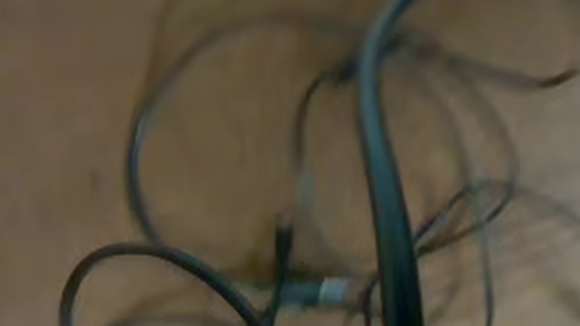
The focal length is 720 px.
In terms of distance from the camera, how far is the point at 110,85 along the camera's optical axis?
1.372 feet

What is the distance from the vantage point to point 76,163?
1.363 ft

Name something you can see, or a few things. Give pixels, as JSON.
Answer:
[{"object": "thicker black cable", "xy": [385, 171]}]

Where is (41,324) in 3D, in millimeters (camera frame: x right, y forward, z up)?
(-124, 410, -84)

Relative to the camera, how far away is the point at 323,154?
0.42 metres

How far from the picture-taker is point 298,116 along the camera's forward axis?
418mm

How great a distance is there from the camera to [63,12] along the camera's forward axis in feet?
1.38

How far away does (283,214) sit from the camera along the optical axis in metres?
0.41

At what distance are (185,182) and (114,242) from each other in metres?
0.05

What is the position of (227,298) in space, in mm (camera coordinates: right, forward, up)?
(-31, 411, -74)

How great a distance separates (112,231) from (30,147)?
0.06 m

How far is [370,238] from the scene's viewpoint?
1.360 feet

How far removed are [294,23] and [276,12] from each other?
0.01 metres

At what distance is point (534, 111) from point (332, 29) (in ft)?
0.43

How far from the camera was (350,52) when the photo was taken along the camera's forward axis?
0.42m
